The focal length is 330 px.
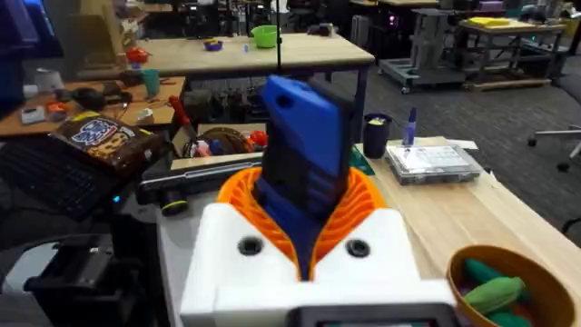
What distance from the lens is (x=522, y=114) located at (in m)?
3.981

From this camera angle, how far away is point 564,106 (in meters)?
4.206

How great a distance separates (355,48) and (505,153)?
1.761 m

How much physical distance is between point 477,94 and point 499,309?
188.19 inches

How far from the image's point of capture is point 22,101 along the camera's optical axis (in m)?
1.715

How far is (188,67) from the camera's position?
8.158 ft

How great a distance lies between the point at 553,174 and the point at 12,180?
3590mm

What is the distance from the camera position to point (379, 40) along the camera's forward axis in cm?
573.5

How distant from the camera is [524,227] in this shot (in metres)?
0.707

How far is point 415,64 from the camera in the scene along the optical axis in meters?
5.275

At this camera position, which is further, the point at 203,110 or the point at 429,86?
the point at 429,86

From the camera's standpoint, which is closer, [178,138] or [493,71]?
[178,138]

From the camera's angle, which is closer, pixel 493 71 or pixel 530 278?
pixel 530 278

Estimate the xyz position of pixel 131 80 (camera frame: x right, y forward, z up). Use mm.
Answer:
(-1024, 2080, 493)

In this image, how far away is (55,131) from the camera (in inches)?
39.40

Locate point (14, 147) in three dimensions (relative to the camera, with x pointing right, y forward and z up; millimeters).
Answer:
(-842, 997, 34)

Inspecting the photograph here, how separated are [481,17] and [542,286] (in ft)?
19.471
